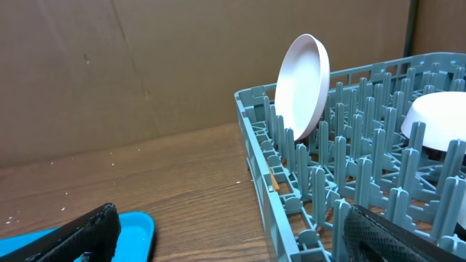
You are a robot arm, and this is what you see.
fingertip-to-small white bowl at x=437, y=109 distance - 35.7 cm.
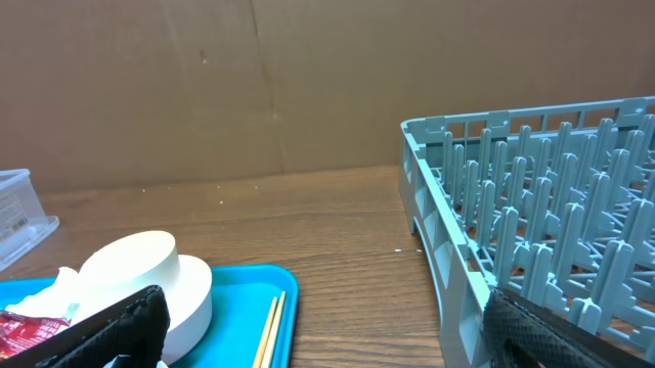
fingertip-to-red wrapper distance - 37.6 cm.
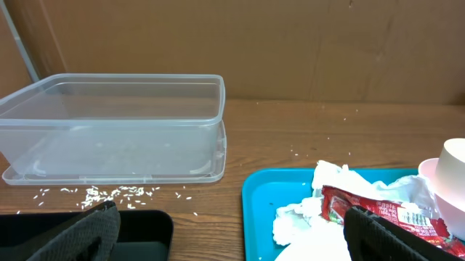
fingertip-to-red wrapper distance - 28.3 cm.
